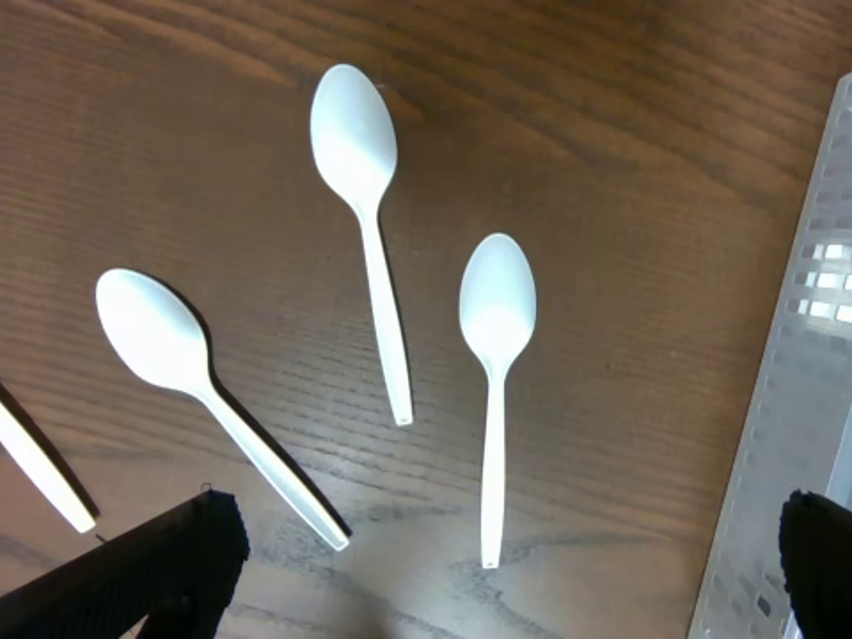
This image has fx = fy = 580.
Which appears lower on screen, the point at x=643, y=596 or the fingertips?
the point at x=643, y=596
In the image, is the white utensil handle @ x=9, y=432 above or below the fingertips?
above
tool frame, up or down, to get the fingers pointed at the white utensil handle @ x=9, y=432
down
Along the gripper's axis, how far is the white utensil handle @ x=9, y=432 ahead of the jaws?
14.0 cm
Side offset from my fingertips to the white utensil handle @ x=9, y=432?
22.5 cm to the left
